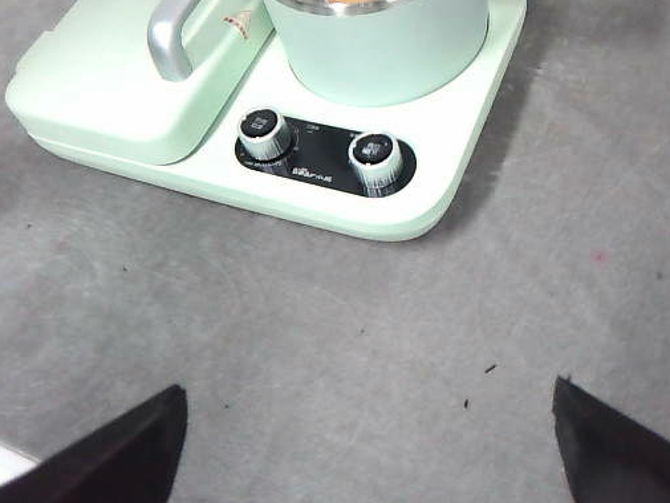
Which is nearer to the camera, would you say: the surface at (x=341, y=142) or the surface at (x=85, y=163)?

The surface at (x=341, y=142).

What depth does the camera see the surface at (x=465, y=19) at?

Around 15.3 inches.

Camera distance of the surface at (x=595, y=309)?

Around 14.6 inches.

Guess how far the surface at (x=52, y=39) is from the lens.

Around 19.5 inches.

Which is closer: the surface at (x=239, y=90), the surface at (x=369, y=179)?

The surface at (x=369, y=179).

